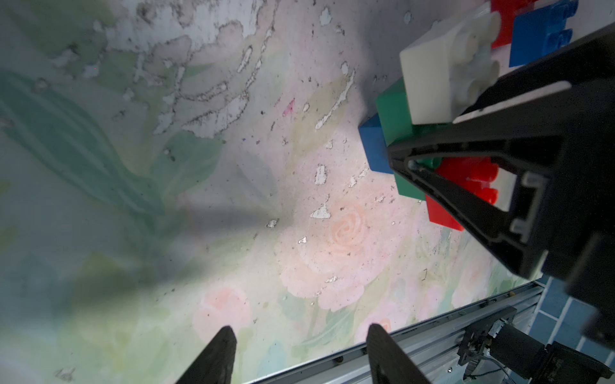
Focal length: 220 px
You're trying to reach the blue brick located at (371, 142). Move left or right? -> Right.
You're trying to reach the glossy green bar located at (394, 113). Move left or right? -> Right.
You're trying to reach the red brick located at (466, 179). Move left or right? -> Right.
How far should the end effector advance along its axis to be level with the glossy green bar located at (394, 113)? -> Approx. 2.5 inches.
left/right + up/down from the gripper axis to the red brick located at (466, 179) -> Right: 3.5 inches and up: 1.9 inches.
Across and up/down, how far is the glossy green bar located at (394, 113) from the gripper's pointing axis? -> Right: 2.0 inches and up: 3.0 inches.
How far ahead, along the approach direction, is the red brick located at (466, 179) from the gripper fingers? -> Approx. 1.8 inches.
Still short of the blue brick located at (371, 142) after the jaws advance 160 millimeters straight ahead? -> No.
